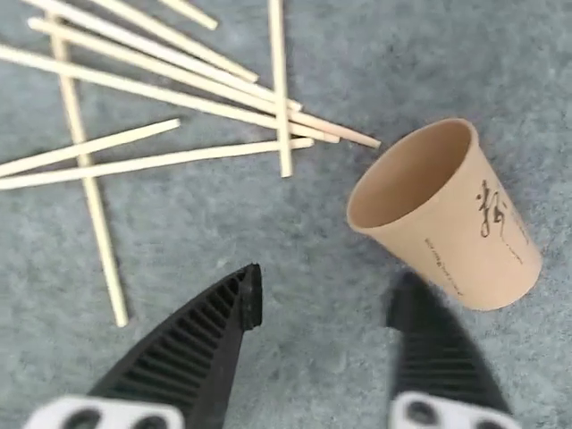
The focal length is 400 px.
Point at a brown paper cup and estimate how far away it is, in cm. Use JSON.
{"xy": [432, 200], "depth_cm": 17.3}
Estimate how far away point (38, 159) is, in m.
0.218
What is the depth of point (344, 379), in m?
0.269
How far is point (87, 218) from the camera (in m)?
0.232
